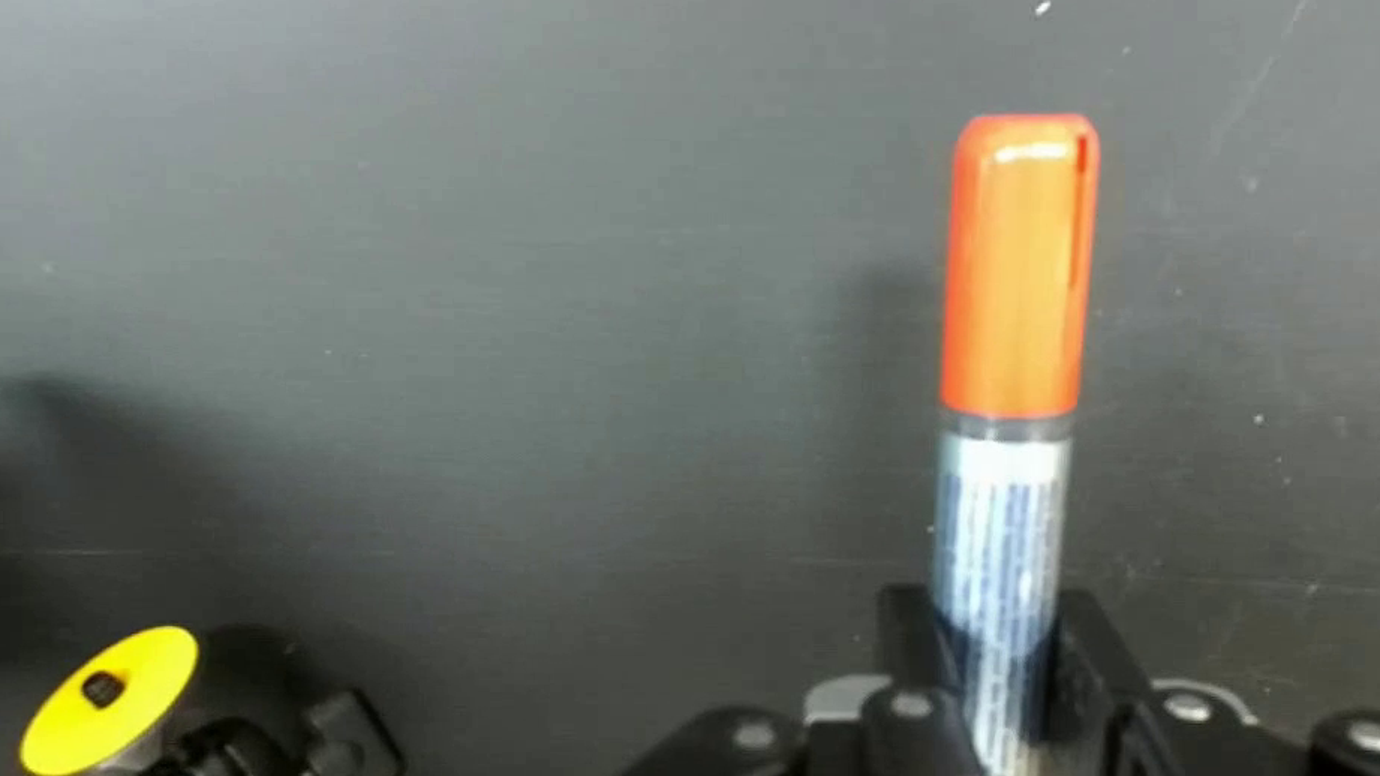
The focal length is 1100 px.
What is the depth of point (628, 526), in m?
0.222
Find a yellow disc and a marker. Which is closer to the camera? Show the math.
Yellow disc: pixel (80, 733), depth ≈ 19.8 cm
Marker: pixel (1025, 156), depth ≈ 13.6 cm
Depths: 13.6 < 19.8
Answer: marker
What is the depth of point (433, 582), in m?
0.229
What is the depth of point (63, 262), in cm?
20.8
